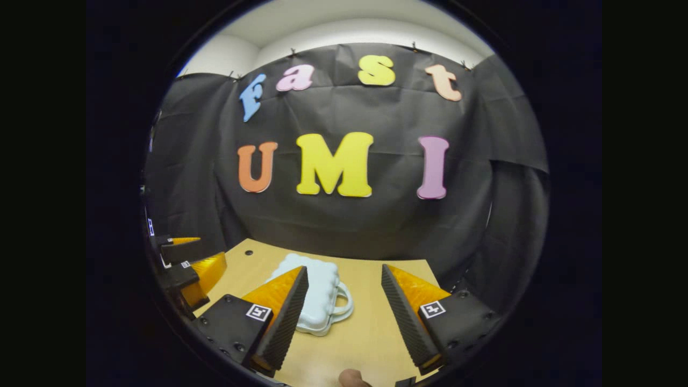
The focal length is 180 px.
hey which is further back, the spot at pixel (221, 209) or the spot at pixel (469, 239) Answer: That's the spot at pixel (221, 209).
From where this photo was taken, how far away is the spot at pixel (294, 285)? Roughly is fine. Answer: The spot at pixel (294, 285) sits about 4 inches away.
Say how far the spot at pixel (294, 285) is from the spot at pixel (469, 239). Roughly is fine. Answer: Around 38 inches, point to point.
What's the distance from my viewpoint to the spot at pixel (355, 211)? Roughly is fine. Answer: Estimated at 30 inches.
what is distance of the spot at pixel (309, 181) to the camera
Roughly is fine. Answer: Estimated at 31 inches.
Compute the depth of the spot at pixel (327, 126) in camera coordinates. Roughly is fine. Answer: Depth: 29 inches.
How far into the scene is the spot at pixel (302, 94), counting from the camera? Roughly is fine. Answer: 28 inches.
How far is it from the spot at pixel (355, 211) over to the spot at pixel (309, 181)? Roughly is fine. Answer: That's roughly 11 inches.
